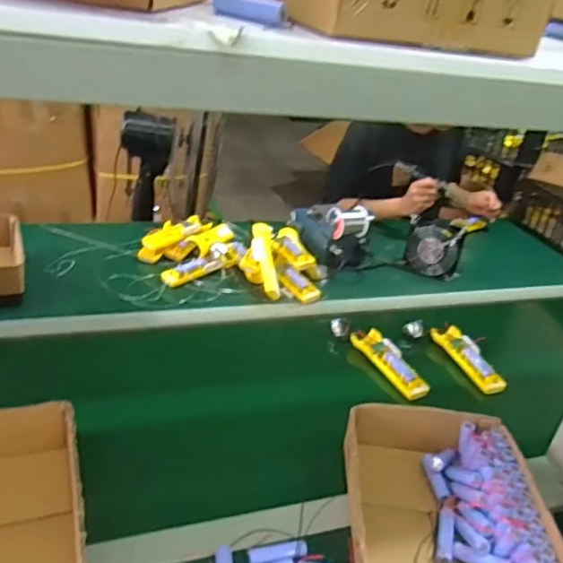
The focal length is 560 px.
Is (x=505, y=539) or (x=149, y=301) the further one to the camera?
(x=149, y=301)

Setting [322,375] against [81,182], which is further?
[81,182]

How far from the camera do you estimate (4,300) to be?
0.977 m

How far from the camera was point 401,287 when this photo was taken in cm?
121.9

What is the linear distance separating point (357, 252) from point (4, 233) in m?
0.753

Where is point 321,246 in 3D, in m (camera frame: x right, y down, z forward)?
(0.090, -0.078, 1.270)

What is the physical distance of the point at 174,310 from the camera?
1.035 m

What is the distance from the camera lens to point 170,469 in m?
0.970

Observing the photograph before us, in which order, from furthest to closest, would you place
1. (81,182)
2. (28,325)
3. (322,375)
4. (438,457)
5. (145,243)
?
(81,182), (145,243), (322,375), (28,325), (438,457)

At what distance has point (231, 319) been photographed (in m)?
1.020

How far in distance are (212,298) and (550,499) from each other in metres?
0.652

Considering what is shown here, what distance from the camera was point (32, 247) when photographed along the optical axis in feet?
3.726

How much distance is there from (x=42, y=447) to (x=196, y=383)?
0.340 metres

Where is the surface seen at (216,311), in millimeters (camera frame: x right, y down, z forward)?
(-119, 55, 1031)

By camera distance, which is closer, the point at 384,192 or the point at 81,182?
the point at 384,192

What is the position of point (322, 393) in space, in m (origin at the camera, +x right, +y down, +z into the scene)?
(0.075, 0.205, 1.031)

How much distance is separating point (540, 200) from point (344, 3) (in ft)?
4.560

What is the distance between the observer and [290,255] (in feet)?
3.867

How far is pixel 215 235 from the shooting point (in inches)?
48.94

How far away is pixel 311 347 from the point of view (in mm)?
1038

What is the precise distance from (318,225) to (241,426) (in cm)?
50.9

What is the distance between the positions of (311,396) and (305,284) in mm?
232

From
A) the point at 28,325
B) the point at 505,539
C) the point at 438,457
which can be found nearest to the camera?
the point at 505,539
